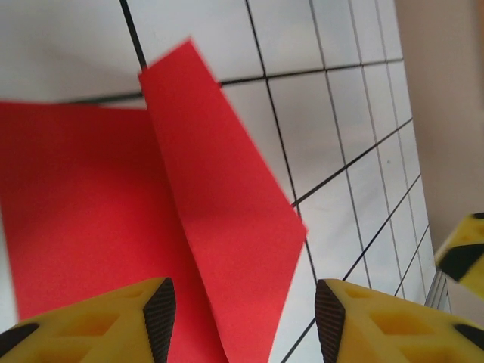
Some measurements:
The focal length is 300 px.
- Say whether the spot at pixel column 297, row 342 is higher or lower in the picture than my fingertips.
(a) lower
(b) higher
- a
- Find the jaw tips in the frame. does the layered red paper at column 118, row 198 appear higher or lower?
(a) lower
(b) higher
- b
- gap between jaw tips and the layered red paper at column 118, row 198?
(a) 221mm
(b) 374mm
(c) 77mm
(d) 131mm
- c
